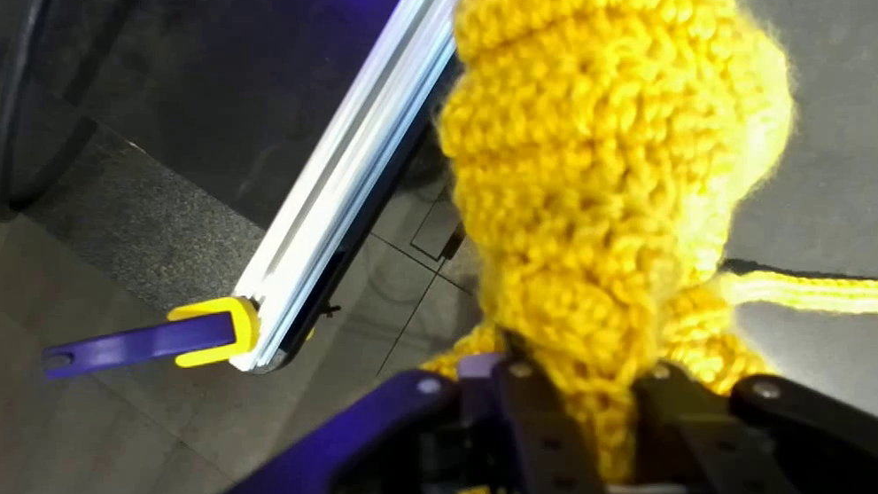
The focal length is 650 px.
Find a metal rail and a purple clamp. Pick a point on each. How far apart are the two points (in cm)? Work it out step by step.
Metal rail: at (353, 167), depth: about 29.6 cm
Purple clamp: at (145, 347), depth: about 28.0 cm
Gap across the image: about 11.8 cm
Depth gap = 29.6 - 28.0 = 1.6 cm
Distance = sqrt(gap across the image^2 + depth gap^2) = sqrt(11.8^2 + 1.6^2) = 11.9 cm
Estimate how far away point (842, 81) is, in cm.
28.9
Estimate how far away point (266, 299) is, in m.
0.303
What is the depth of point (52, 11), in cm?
34.4
